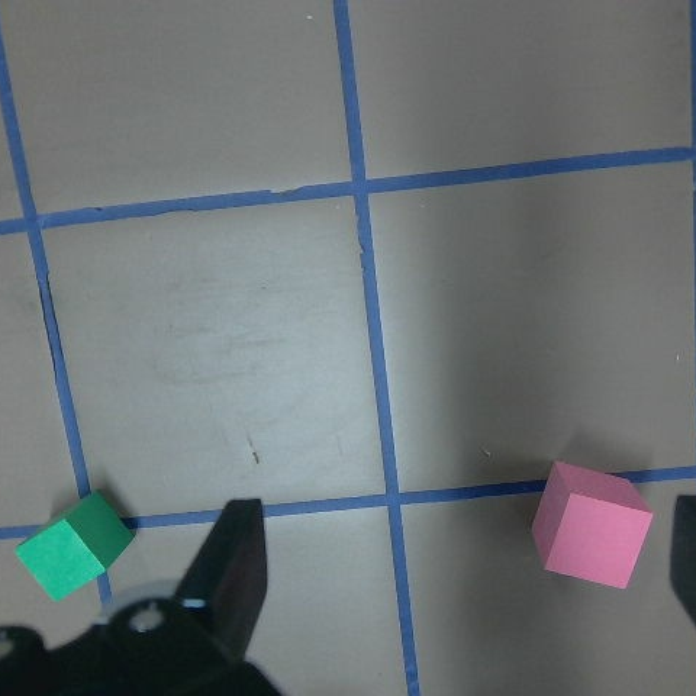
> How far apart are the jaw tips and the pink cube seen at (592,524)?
32.5 centimeters.
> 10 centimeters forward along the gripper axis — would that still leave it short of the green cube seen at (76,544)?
Yep.
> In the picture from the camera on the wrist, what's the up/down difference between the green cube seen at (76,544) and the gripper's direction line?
16.3 centimeters down.
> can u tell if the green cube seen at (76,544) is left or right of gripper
Left.
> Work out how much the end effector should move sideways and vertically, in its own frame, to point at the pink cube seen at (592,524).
9.9 centimeters right / 14.0 centimeters down.
